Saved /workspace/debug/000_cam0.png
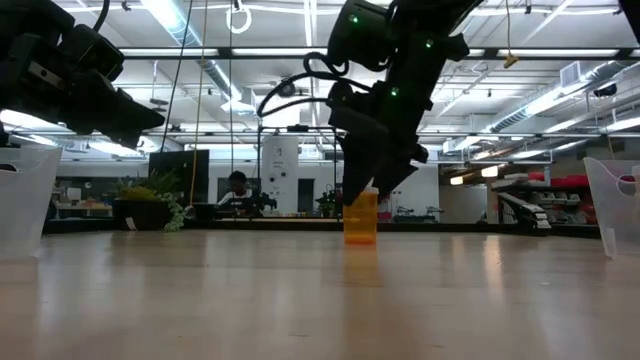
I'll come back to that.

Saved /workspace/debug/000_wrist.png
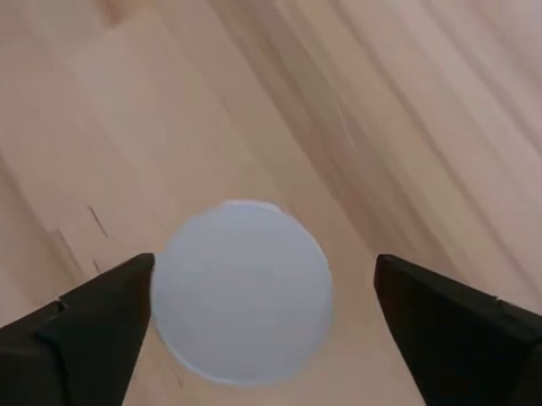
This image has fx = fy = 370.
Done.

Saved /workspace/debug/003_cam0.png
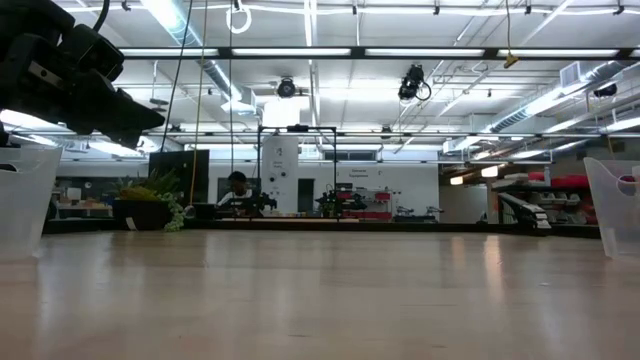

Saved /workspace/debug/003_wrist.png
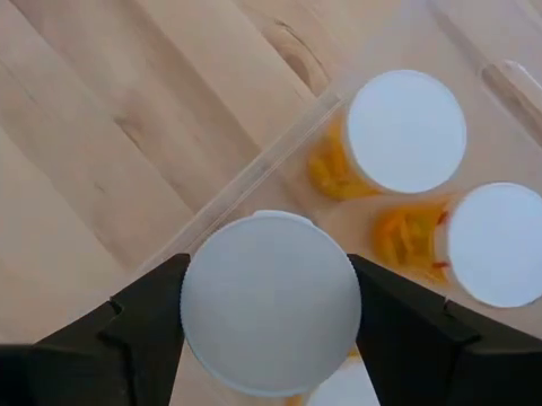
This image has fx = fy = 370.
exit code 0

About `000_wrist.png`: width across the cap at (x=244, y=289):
45mm
